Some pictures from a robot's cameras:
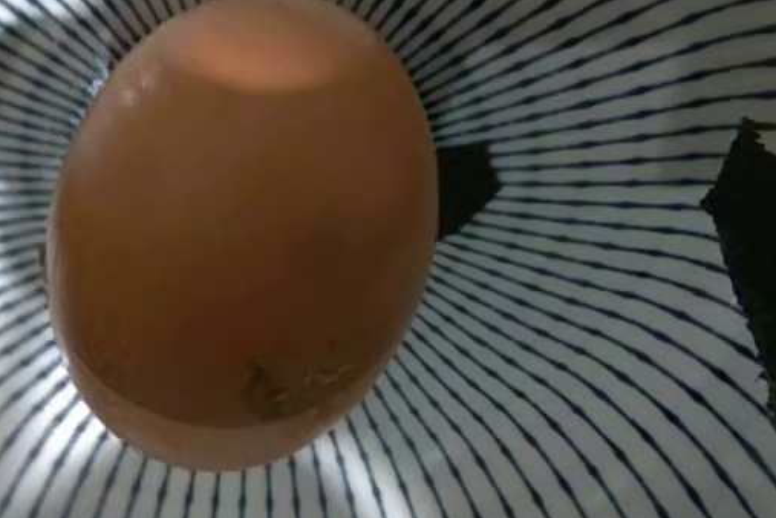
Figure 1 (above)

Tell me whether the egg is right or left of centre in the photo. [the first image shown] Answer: left
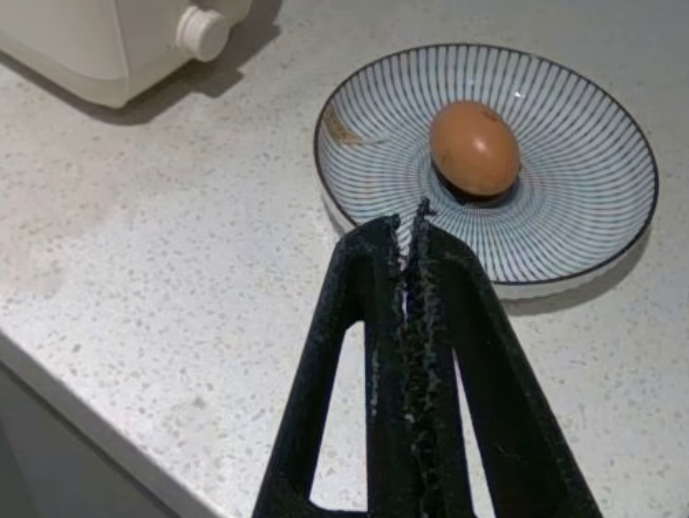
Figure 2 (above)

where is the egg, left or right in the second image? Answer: right
